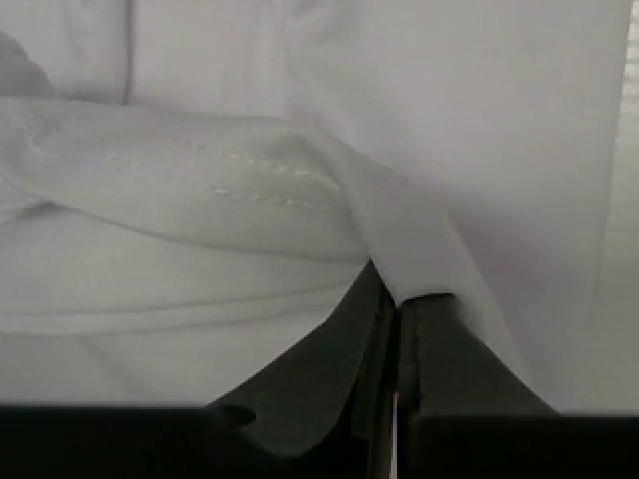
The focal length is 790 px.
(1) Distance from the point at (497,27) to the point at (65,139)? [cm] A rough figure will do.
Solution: roughly 12 cm
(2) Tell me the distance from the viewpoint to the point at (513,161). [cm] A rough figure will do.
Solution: roughly 22 cm
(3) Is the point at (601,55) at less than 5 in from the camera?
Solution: no
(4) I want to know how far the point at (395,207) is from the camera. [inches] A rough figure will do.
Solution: roughly 6 in
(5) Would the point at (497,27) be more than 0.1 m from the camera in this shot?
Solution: yes
